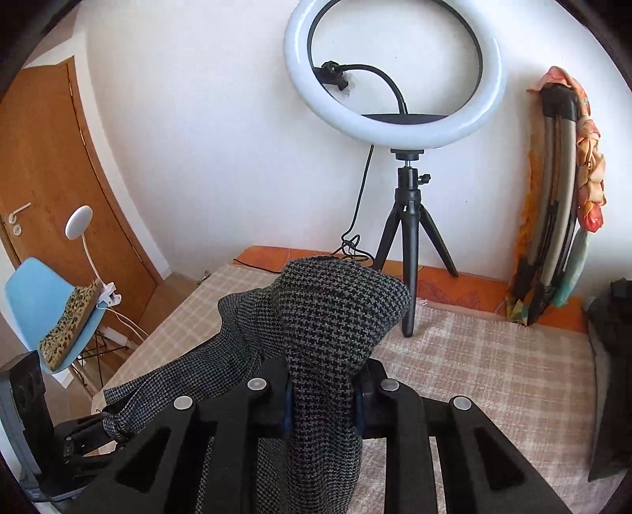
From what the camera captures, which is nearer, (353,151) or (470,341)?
(470,341)

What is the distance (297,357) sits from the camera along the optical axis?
0.279ft

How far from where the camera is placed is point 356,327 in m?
0.084

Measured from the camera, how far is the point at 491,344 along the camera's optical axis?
239mm

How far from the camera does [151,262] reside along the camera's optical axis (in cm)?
144.4

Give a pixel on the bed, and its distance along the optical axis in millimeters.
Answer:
[474, 364], 229 millimeters

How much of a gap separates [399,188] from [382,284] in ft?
0.681

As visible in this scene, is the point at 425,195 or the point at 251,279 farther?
the point at 251,279

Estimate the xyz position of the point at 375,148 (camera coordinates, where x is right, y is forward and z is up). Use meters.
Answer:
(0.081, 0.309, 0.178)

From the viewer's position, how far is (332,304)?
88 mm

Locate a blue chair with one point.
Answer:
(44, 312)

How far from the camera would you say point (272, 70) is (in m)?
0.288

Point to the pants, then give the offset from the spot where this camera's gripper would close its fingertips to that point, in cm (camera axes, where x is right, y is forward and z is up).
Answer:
[335,327], offset (0.5, -4.5, 1.7)

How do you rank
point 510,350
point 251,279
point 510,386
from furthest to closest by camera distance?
point 251,279 > point 510,350 > point 510,386

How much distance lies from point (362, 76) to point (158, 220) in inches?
49.41

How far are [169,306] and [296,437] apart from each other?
1451mm

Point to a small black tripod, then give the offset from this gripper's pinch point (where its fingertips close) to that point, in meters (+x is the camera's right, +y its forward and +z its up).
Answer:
[407,237], offset (0.101, 0.136, 0.078)

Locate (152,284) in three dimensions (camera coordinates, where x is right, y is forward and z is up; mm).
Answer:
(-1174, 1427, -81)

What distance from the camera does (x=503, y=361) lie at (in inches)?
8.42

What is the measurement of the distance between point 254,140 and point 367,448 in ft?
1.701

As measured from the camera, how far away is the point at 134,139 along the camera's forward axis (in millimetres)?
697
